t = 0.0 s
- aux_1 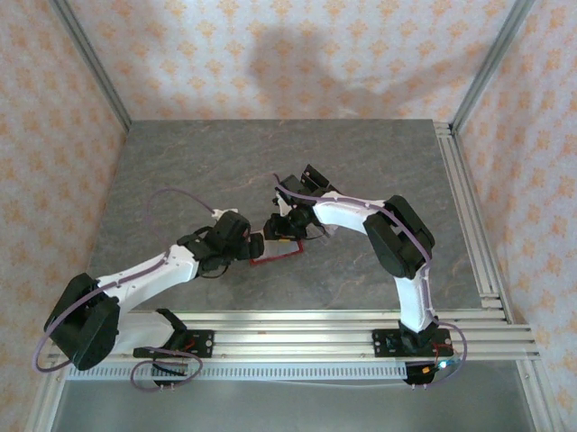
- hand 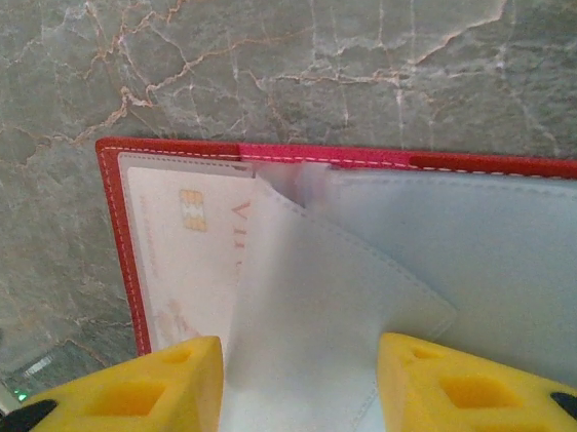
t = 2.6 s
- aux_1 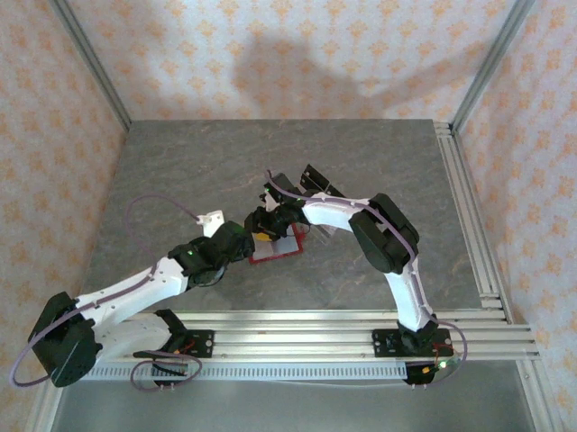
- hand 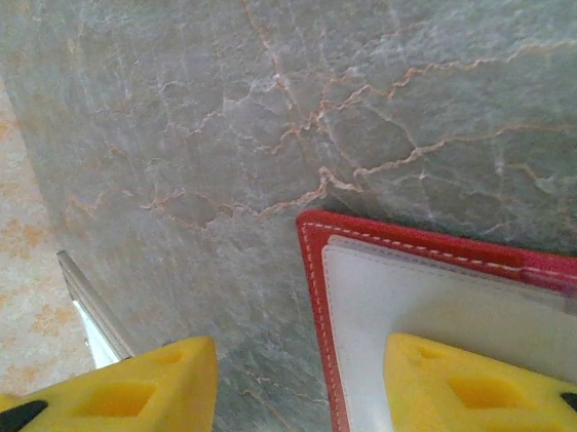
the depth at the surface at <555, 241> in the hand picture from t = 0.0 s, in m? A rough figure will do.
0.07 m.

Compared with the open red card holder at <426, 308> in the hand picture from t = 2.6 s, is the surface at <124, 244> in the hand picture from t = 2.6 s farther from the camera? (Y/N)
Y.

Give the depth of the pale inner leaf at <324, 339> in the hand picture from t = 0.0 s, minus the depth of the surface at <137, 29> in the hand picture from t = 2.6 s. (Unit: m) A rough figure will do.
-0.06 m.

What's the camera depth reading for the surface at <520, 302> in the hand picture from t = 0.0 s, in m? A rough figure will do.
0.08 m.

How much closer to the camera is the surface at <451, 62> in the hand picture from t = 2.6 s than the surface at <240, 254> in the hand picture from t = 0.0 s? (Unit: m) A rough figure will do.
0.04 m.

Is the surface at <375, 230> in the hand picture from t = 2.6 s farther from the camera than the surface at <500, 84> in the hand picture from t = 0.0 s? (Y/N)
Y.

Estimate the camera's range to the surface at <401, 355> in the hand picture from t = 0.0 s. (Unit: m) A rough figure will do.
0.08 m.

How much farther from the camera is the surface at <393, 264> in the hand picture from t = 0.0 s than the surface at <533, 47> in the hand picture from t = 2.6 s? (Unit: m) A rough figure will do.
0.02 m.

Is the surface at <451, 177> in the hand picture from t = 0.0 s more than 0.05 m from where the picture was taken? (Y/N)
Y.

